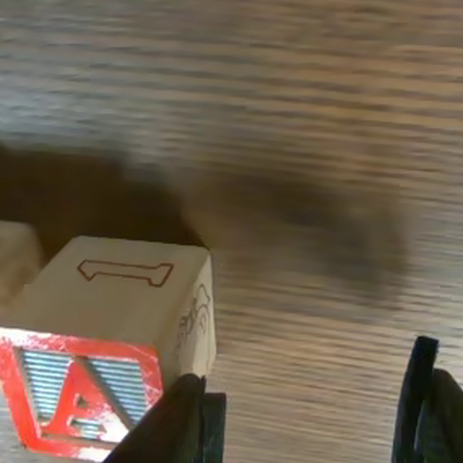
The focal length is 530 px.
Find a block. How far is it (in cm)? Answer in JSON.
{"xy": [101, 333], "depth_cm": 8.7}
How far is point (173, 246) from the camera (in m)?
0.108
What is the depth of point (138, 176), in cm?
10.3
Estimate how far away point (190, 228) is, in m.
0.106
